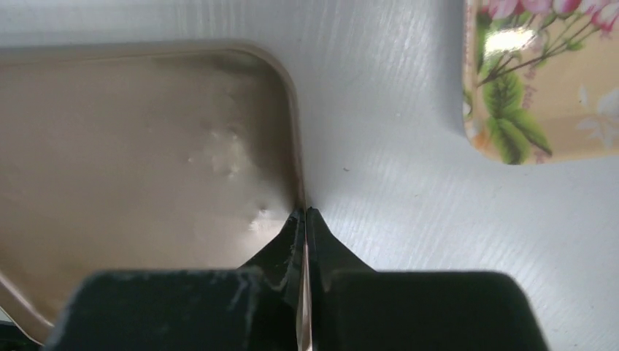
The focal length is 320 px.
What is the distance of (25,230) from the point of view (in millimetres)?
164

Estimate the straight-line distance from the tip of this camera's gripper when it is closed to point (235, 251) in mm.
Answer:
46

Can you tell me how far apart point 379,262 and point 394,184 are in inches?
1.89

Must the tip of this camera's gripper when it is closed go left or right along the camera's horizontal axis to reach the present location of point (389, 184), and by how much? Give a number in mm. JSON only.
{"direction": "right", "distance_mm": 37}

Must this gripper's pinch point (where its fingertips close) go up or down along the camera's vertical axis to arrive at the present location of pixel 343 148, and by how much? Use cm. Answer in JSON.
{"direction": "up", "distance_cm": 3.0}

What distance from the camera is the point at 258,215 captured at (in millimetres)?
153

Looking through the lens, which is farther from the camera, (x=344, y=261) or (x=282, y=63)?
(x=282, y=63)

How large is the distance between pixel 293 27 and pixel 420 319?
106 mm

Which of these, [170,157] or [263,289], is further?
[170,157]

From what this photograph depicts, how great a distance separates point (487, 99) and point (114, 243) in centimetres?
18.9

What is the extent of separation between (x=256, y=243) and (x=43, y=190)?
0.105m

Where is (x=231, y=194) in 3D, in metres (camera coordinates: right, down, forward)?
(-0.037, 0.008, 0.148)

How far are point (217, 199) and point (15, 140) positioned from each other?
90 mm

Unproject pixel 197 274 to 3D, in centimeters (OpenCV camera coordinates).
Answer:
(-1.2, 1.1, 3.5)

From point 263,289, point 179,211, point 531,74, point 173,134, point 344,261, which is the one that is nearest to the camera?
point 263,289

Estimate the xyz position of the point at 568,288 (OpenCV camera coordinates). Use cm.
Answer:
(14.0, 5.9, 16.8)

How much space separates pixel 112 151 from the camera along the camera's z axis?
0.138 metres

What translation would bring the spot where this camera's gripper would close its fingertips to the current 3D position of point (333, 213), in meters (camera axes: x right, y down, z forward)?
(0.012, -0.001, 0.002)

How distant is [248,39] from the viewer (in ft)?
0.373

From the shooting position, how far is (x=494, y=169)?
0.135m

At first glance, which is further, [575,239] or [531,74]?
[575,239]

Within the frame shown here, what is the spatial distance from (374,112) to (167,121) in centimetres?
8.5

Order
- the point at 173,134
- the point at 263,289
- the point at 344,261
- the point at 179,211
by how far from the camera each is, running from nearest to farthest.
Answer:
1. the point at 263,289
2. the point at 344,261
3. the point at 173,134
4. the point at 179,211

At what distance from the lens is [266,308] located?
0.135ft

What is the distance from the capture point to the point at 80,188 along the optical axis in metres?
0.149

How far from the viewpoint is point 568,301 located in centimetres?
17.3

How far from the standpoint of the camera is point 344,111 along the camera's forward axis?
0.126 metres
